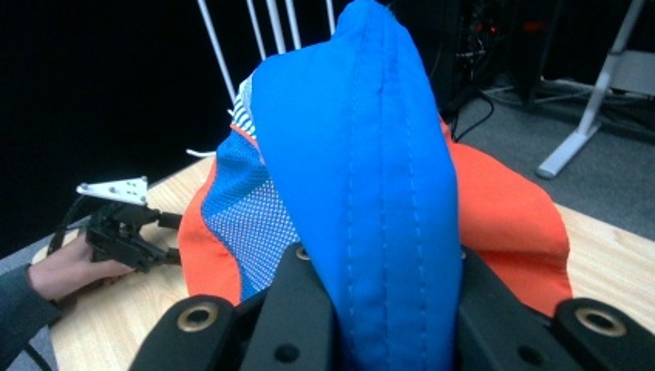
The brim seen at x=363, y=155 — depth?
Approximately 7 centimetres

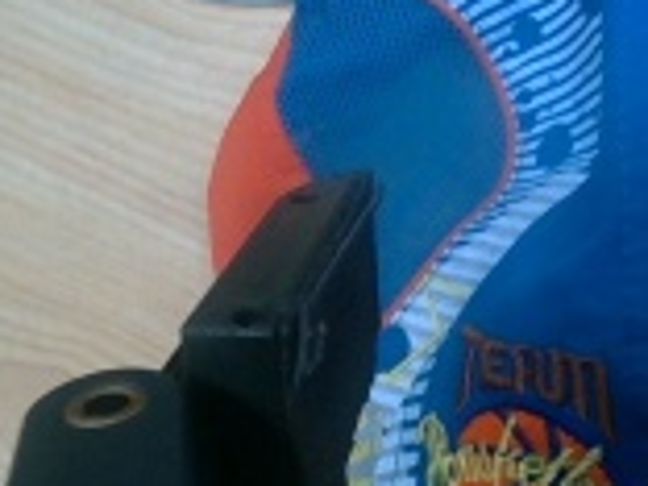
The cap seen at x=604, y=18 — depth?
Approximately 14 centimetres

